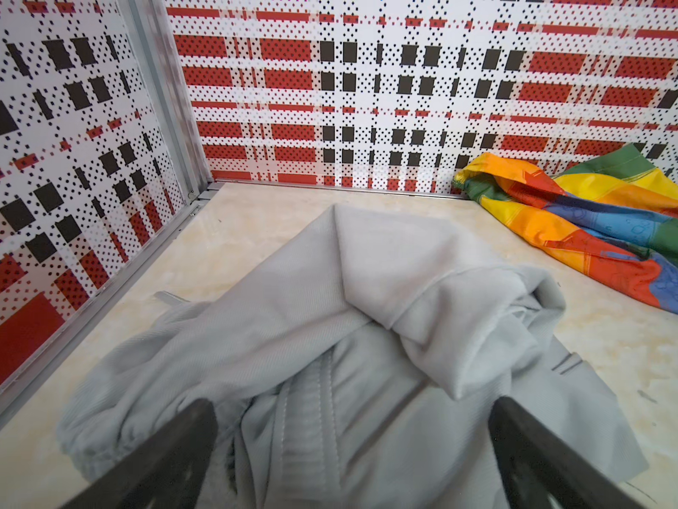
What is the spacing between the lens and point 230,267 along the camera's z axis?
315 millimetres

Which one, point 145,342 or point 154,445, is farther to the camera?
point 145,342

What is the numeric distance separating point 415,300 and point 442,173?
0.42m

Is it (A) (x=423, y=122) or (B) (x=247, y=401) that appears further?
(A) (x=423, y=122)

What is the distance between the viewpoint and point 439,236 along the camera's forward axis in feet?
0.54

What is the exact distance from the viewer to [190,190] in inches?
19.21

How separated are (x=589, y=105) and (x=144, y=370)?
1.876ft

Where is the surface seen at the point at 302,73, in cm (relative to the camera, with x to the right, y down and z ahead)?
(-5.1, -24.0, 40.3)

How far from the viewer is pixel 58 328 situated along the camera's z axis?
0.32 m

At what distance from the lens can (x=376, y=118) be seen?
1.419ft

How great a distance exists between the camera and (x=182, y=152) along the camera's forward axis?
45.2 cm

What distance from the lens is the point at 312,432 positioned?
0.420ft

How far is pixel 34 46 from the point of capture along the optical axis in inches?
10.54

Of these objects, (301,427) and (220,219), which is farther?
(220,219)

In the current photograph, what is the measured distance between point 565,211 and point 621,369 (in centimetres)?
21.0

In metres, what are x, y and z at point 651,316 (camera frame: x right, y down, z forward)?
(0.302, 0.056, 0.261)

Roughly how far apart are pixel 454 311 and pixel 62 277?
0.40 meters

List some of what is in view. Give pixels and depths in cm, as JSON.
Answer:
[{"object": "rainbow cloth", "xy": [622, 230], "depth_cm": 32.3}]
